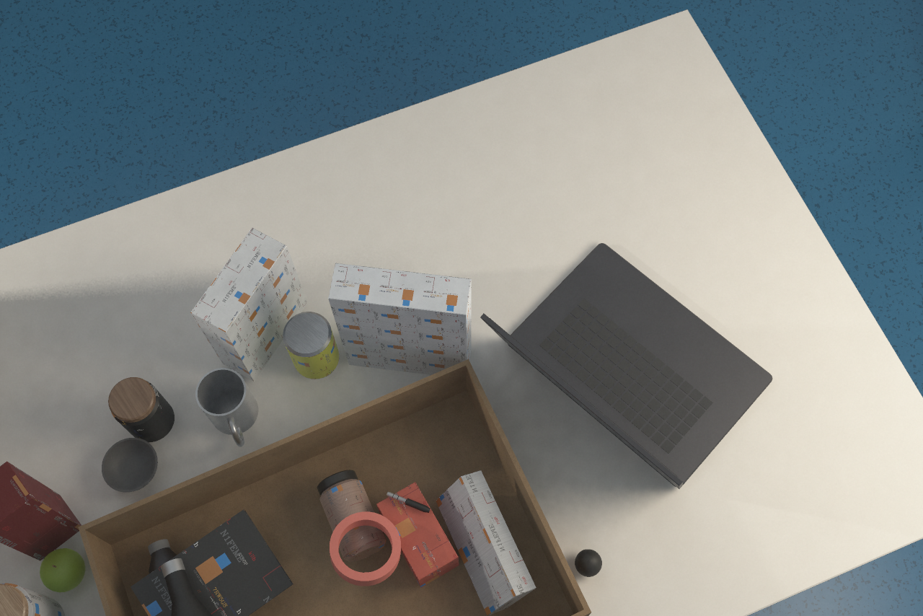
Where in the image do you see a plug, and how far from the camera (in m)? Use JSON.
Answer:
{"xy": [409, 503], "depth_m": 1.529}

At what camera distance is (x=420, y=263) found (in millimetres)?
1774

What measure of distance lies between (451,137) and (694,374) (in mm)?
589

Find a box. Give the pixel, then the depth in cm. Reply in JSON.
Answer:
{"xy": [420, 537], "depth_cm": 152.2}

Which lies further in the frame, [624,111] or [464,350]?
[624,111]

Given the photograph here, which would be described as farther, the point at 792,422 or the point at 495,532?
the point at 792,422

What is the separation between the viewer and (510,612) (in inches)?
61.06

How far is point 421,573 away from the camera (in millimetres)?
1502

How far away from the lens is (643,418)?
1.654 m

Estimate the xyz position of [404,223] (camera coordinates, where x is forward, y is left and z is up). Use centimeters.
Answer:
(180.4, 9.7, 14.4)

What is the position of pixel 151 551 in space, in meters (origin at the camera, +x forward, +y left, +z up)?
(1.555, 0.454, -0.356)

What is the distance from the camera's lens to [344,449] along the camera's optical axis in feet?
5.408

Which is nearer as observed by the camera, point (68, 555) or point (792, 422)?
point (68, 555)

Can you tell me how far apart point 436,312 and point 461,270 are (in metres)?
0.325

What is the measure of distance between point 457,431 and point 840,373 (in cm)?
61.6

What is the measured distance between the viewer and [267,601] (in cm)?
150.1

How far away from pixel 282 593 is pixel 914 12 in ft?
7.093

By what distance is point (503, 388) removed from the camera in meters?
1.688

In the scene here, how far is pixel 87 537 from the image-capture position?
1483 mm
